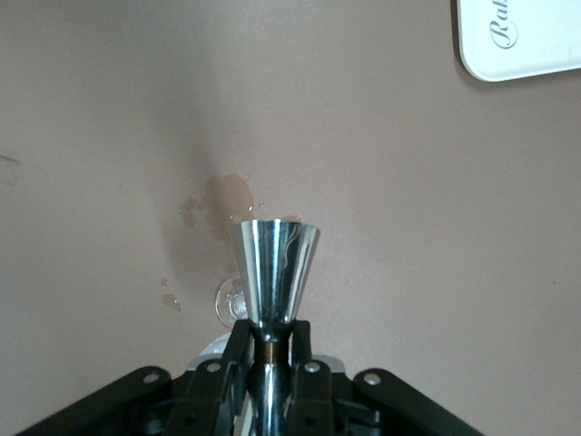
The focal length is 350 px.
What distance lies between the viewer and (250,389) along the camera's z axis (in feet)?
0.436

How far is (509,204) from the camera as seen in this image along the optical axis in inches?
14.39

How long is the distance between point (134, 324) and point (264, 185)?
0.625ft

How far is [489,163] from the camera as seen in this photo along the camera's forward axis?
1.165ft

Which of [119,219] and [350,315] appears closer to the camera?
[119,219]

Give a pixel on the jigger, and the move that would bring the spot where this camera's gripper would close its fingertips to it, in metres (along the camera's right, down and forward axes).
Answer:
[276, 259], offset (0.004, -0.048, -0.026)

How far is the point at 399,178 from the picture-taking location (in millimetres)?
349

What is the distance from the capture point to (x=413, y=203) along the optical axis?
35.5cm

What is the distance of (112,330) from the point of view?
1.145 feet

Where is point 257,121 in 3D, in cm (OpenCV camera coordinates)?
(-3.3, -9.3, 32.5)

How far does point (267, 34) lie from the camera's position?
0.312 meters

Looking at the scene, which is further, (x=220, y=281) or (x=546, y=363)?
(x=546, y=363)

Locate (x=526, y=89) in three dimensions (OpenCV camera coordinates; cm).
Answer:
(23.1, -13.1, 34.4)

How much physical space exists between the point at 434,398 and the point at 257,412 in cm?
35.2

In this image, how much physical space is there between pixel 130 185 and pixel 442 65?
1.033ft

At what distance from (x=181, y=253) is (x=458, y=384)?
1.127ft

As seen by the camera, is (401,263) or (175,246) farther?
(401,263)

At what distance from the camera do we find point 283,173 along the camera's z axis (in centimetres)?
33.6
